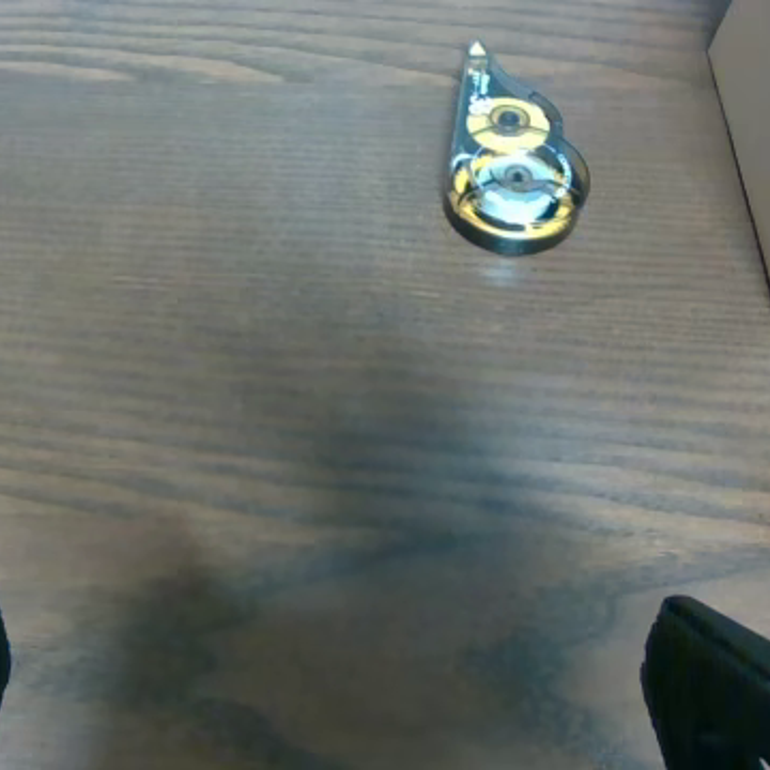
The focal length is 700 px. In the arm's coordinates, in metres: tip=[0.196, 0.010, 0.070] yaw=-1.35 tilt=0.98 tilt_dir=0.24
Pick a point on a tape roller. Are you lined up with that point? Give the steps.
Tape roller: at (512, 176)
Spot straight below the gripper: (322, 697)
Offset right in the image ≈ 0.062 m
Offset up in the image ≈ 0.157 m
Image right, in the arm's axes = (cos(yaw), sin(yaw)) = (cos(-1.35), sin(-1.35)) = (0.219, -0.976)
Image up, in the arm's axes = (-sin(yaw), cos(yaw)) = (0.976, 0.219)
Move = offset right · image right + offset up · image up = 0.062 · (0.219, -0.976) + 0.157 · (0.976, 0.219) = (0.167, -0.026) m
New position = tip + move = (0.196, 0.010) + (0.167, -0.026) = (0.363, -0.016) m
Length of the move = √(0.167² + (-0.026)²) = 0.169 m
Lined up (within 0.02 m)? 0.169 ≥ 0.02, so no
